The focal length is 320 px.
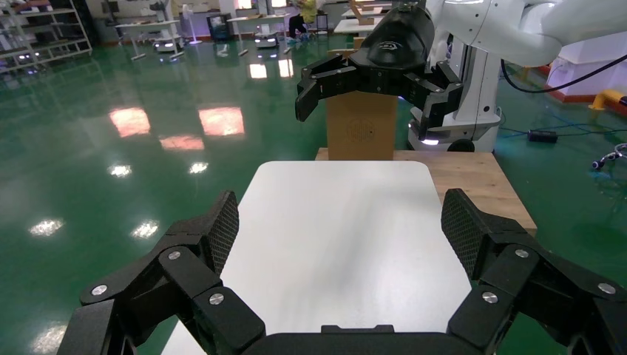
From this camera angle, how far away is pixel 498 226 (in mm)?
122

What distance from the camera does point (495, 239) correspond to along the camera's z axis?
0.375 ft

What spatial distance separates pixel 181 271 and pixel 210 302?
1.9 cm

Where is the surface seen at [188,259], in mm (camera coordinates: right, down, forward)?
(-41, 25, 104)

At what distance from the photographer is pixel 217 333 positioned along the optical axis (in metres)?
0.078

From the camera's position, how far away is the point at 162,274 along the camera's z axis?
10.6 cm

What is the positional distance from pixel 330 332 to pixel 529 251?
2.87 inches

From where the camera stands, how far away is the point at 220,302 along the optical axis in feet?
0.280

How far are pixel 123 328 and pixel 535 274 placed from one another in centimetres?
12.6

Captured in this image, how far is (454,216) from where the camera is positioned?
14.7 cm

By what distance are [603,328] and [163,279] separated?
4.84 inches

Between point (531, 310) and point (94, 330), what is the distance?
126mm

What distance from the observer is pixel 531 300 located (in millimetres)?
101

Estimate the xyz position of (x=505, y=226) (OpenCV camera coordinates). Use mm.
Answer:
(73, 17, 123)

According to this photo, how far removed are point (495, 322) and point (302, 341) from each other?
0.150ft

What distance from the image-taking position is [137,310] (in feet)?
0.313

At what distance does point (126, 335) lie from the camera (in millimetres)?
90

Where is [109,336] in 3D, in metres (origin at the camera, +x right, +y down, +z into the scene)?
(-0.050, 0.038, 0.078)
